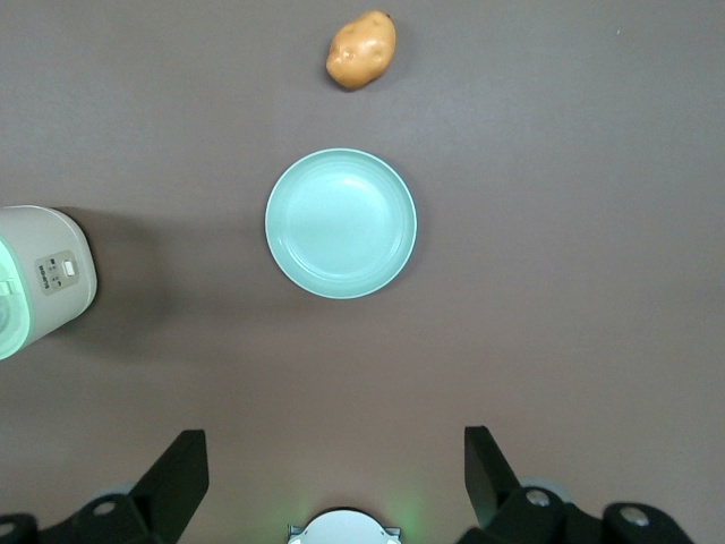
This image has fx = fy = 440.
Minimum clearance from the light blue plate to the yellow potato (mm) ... 70
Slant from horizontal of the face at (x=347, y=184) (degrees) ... 2
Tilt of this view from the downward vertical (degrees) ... 14
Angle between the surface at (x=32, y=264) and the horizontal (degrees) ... 86
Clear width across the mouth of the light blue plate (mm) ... 183
